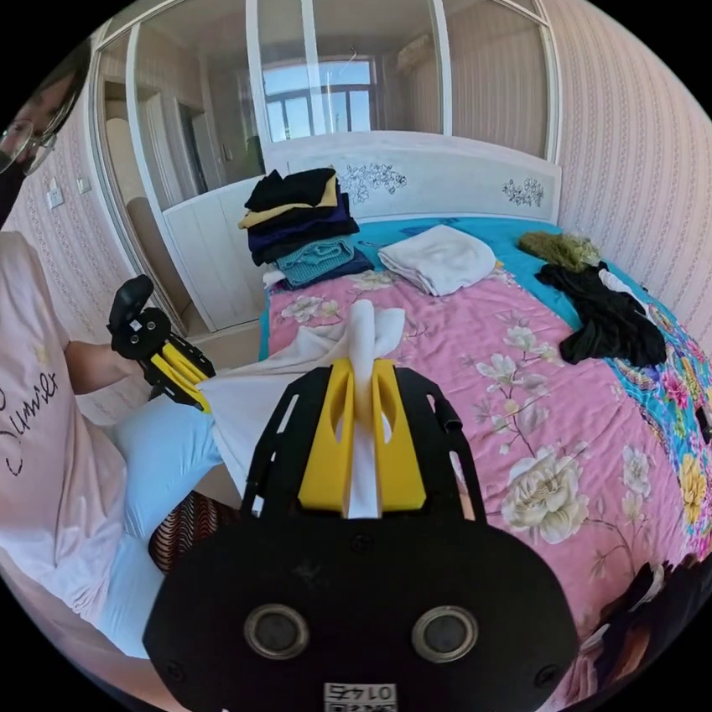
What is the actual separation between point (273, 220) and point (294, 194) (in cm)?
11.0

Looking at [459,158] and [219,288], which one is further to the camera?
[219,288]

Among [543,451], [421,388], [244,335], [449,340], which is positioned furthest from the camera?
[244,335]

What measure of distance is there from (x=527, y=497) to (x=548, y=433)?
0.15 m

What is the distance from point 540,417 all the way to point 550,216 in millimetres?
1771

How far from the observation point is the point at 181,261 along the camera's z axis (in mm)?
1268

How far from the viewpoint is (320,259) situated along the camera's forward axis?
2.470 ft

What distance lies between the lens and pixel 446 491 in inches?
2.28

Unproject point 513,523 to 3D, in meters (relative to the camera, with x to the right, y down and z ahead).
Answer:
(0.270, 0.289, 0.287)

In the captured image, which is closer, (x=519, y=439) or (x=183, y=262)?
(x=519, y=439)

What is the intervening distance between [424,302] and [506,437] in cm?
44.9

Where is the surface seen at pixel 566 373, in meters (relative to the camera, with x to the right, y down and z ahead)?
(0.543, 0.043, 0.460)

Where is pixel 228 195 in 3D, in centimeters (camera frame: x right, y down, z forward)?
(-73.3, -91.0, 105.5)

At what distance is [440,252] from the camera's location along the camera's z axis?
0.74m

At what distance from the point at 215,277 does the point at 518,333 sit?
1.73 m

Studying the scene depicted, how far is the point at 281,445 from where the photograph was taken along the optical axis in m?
0.07

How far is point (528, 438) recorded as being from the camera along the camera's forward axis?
387 millimetres

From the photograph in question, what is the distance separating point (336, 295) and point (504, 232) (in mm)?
1103

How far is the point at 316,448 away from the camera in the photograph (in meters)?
0.07

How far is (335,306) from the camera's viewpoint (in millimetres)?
711

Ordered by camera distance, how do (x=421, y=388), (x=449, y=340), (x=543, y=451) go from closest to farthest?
(x=421, y=388)
(x=543, y=451)
(x=449, y=340)

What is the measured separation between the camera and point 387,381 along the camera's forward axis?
10.1 cm
